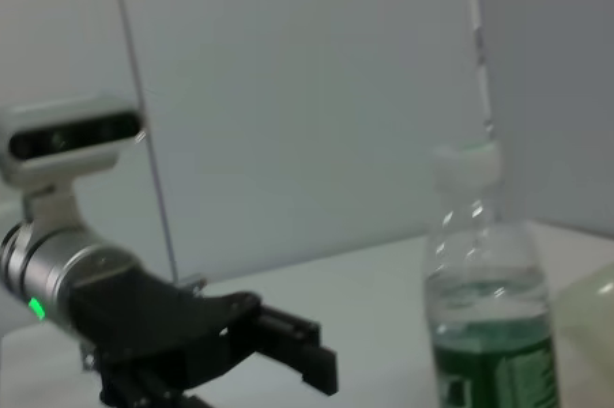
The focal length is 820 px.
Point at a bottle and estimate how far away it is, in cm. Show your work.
Location: (486, 294)
Opposite edges: (431, 332), (548, 318)
Size in pixels = √((548 − 431)² + (332 − 318)²) = 118 px
Actual size ≈ 5.5 cm
Depth = focal length × actual size / size in pixels = 820 × 5.5 / 118 = 38.2 cm
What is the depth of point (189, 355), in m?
0.390
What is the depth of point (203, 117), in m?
0.902
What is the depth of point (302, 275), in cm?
88.6
